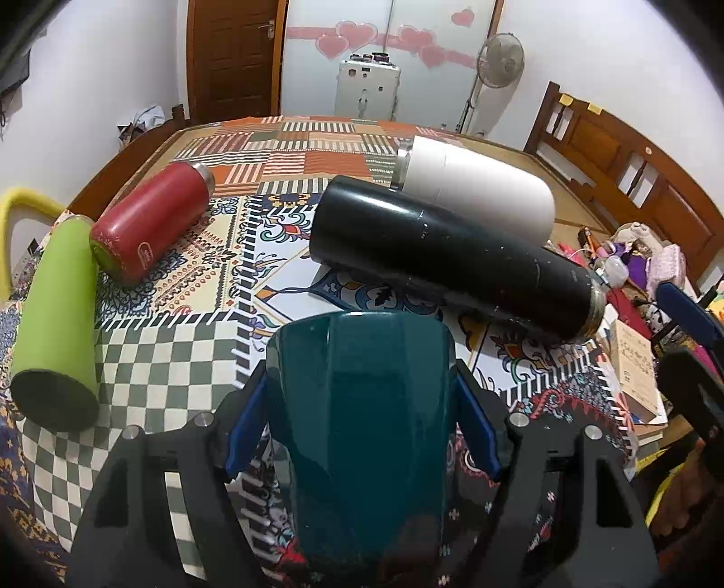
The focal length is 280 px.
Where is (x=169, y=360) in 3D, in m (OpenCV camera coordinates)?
(-0.116, 0.042, 0.134)

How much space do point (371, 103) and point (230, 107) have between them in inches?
58.26

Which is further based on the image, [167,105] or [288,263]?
[167,105]

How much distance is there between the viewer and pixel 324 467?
7.1cm

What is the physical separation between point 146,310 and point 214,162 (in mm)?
723

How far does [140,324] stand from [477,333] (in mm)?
234

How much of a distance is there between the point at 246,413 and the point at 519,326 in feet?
0.533

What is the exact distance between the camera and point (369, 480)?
0.069 m

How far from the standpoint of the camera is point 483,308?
0.159m

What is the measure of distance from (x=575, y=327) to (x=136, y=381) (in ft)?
0.908

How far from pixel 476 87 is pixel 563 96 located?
63.5 cm

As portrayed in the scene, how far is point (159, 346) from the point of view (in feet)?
0.455

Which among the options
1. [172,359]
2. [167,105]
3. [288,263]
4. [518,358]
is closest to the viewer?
[172,359]

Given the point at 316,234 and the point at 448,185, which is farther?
the point at 448,185

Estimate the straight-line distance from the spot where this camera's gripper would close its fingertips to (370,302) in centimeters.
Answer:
6.0

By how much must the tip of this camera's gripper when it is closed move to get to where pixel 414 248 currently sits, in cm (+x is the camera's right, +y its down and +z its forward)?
(2.9, -5.8, 1.8)

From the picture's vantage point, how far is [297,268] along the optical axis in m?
0.197

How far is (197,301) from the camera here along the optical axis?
166 millimetres

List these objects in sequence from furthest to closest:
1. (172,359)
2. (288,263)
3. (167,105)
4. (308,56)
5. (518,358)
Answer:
(167,105), (308,56), (288,263), (518,358), (172,359)

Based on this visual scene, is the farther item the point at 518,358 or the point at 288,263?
the point at 288,263

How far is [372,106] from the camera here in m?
1.399

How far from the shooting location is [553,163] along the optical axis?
1159 mm

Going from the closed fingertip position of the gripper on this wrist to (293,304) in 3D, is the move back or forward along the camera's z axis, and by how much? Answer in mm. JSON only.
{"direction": "forward", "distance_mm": 45}

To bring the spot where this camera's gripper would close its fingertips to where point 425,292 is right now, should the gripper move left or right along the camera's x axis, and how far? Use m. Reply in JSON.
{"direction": "right", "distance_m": 0.039}

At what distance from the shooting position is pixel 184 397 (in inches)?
4.79

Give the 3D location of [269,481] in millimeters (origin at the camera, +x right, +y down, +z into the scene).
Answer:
(-43, 88, 102)

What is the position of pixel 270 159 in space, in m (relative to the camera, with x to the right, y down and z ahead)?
(-0.265, -0.379, 0.706)
